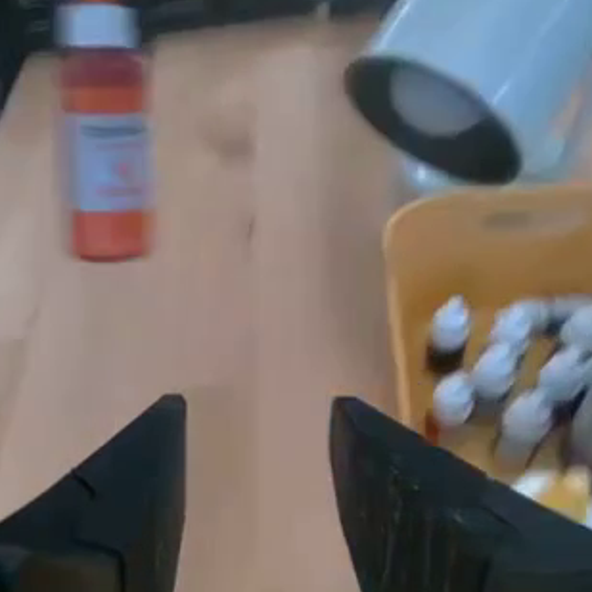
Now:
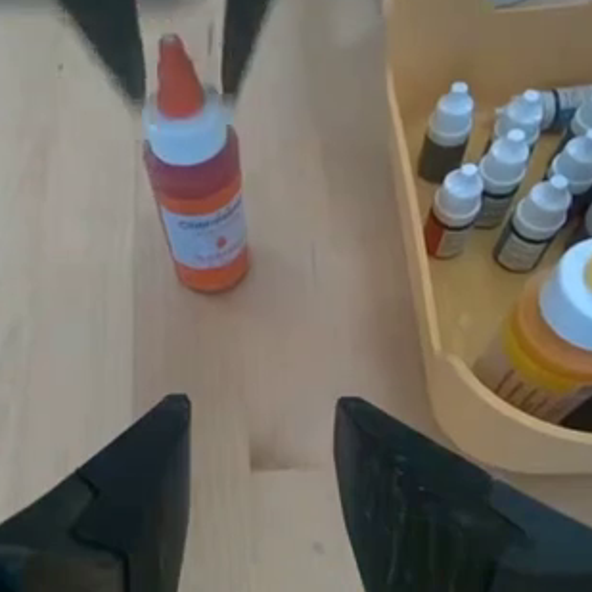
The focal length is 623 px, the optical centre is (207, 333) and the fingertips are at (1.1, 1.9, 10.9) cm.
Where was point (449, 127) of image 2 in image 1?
[444, 337]
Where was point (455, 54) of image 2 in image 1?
[458, 260]
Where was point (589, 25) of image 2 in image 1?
[576, 246]
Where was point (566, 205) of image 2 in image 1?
[543, 419]
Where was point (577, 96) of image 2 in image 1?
[566, 309]
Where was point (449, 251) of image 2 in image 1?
[449, 444]
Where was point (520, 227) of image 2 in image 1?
[507, 432]
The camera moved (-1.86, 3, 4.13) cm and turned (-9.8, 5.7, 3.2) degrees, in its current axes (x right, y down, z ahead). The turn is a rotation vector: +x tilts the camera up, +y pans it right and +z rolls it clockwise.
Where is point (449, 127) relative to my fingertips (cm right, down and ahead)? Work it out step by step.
Same point in image 1: (444, 337)
Lens distortion: small
With the camera's turn undone = (444, 337) rotated by (9.8, -5.7, -3.2) degrees = (375, 220)
Shift in y = 220 - 127 = 93 px
Pixels from centre = 220 - 333 = -113 px
Depth = (focal length * move down - pixels from centre * move ahead) / shift = (623 * 3 - (-113) * 4.13) / 93 = (1869 - (-466.69)) / 93 = 2335.69 / 93 = 25.1 cm
Right of the camera = (x - centre x) * depth / focal length = (449 - 207) * 25.1 / 623 = 9.7 cm
Down from the camera = (y - centre y) * depth / focal length = (127 - 333) * 25.1 / 623 = -8.3 cm
Offset = (right, down, depth) - fingertips = (9.7, -8.3, 25.1) - (1.1, 1.9, 10.9) = (8.6, -10.2, 14.2) cm
Would closing now pinch that exact spot? no
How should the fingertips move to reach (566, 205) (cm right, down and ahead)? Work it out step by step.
Same point in image 1: (543, 419)
Lens distortion: small
With the camera's turn undone = (543, 419) rotated by (9.8, -5.7, -3.2) degrees = (466, 294)
Shift in x = 466 - 566 = -100 px
Pixels from centre = 466 - 207 = 259 px
Depth = (focal length * move right - pixels from centre * move ahead) / shift = (623 * (-1.86) - 259 * 4.13) / (-100) = (-1158.78 - 1069.67) / (-100) = -2228.45 / (-100) = 22.3 cm
Right of the camera: about 13.0 cm
Down from the camera: about -4.6 cm
Offset = (right, down, depth) - fingertips = (13.0, -4.6, 22.3) - (1.1, 1.9, 10.9) = (11.9, -6.5, 11.4) cm
Would closing now pinch that exact spot? no
